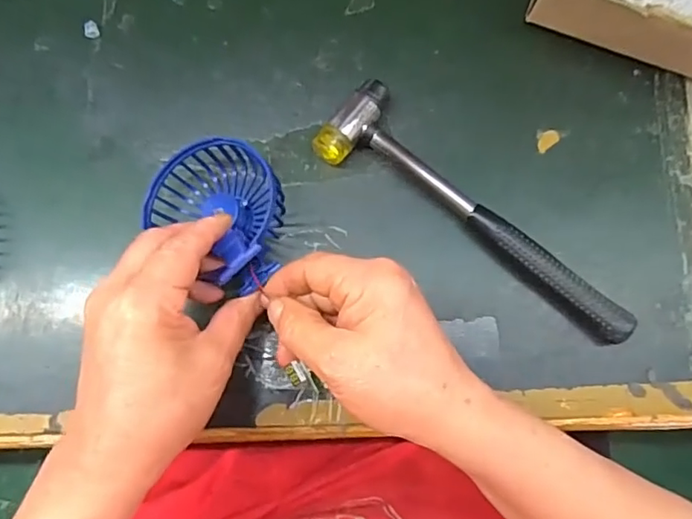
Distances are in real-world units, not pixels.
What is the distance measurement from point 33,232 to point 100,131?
3.26 inches

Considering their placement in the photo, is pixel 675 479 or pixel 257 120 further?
pixel 675 479

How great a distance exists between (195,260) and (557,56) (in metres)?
0.29

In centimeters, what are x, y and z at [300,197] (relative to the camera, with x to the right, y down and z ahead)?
(-3.1, -4.3, 37.9)

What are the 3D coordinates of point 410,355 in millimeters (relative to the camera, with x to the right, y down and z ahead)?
(30, 45, 258)

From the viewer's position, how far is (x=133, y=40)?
393 mm

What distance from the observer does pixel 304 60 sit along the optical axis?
391 millimetres

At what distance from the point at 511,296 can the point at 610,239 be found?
0.257 feet

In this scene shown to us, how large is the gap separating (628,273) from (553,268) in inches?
2.32

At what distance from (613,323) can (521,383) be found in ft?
0.23

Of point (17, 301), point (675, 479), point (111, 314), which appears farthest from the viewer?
point (675, 479)

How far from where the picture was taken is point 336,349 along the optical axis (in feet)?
0.88

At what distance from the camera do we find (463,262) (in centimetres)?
37.1

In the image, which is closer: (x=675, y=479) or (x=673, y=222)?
(x=673, y=222)

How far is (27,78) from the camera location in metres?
0.39

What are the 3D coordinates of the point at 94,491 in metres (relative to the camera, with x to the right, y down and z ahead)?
(-0.115, 0.106, 0.253)

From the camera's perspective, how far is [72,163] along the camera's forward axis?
0.38 metres

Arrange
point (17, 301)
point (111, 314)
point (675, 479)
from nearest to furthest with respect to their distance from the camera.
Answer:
point (111, 314), point (17, 301), point (675, 479)

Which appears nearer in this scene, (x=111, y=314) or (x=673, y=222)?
(x=111, y=314)

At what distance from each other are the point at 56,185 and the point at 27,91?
71 millimetres

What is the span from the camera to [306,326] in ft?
0.91

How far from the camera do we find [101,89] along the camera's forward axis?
38.7 cm

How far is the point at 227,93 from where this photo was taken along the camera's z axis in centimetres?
39.0
